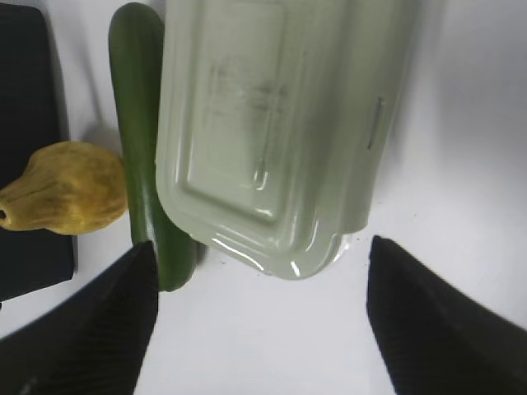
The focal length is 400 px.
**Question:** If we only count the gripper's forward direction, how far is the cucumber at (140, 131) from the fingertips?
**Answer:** 126 millimeters

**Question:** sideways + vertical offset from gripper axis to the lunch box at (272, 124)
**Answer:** right by 5 millimeters, up by 30 millimeters

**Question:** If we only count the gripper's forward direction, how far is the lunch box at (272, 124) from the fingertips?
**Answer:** 49 millimeters

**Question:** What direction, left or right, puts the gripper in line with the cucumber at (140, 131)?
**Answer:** left

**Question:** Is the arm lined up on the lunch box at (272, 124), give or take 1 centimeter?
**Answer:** nope

